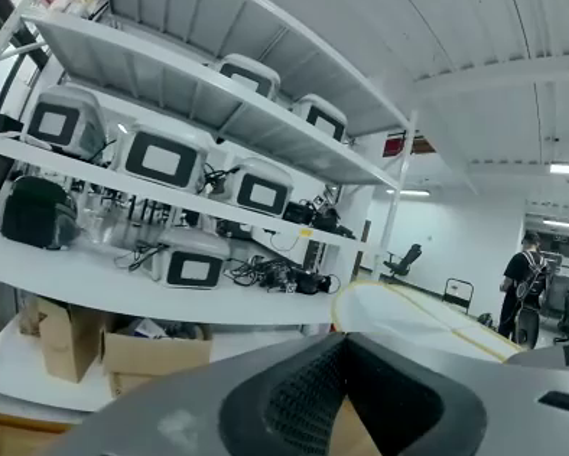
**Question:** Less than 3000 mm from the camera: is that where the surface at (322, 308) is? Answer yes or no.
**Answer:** Yes.

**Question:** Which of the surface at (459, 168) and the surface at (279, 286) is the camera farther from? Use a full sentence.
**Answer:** Ranking the surface at (459, 168) and the surface at (279, 286) by depth, the farther comes out as the surface at (459, 168).

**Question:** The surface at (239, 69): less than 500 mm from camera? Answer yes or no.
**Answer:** No.

